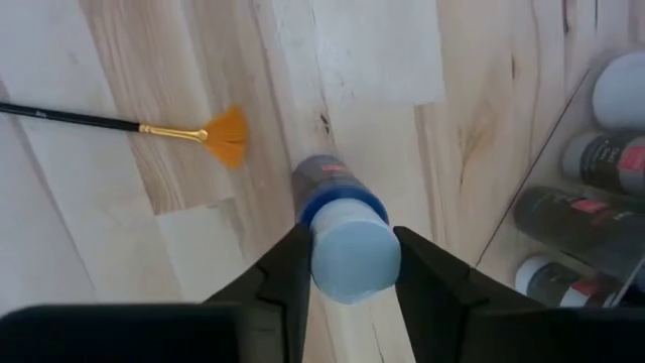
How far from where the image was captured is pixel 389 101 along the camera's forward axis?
186mm

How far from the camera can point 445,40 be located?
0.183 metres

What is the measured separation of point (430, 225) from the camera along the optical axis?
0.209 metres

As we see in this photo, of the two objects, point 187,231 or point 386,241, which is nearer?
point 386,241

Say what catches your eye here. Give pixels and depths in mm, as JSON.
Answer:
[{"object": "orange fan brush", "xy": [151, 128], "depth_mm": 166}, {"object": "small blue paint bottle", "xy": [338, 231], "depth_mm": 91}]

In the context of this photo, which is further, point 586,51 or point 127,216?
point 586,51

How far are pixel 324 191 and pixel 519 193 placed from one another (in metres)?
0.159

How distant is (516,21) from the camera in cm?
18.8

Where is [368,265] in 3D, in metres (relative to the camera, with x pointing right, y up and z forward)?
(0.013, -0.023, 0.093)

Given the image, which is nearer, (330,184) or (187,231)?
(330,184)

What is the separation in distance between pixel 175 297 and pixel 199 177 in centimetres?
7.4

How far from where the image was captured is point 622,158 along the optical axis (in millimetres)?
174

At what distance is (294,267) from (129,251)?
14.7cm

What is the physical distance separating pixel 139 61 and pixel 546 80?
0.757 feet

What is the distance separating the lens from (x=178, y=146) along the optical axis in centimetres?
17.2

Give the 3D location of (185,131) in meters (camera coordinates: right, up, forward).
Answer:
(-0.071, 0.027, 0.169)

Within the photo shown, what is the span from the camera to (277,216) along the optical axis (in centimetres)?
19.0

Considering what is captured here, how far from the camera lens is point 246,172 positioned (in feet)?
0.594
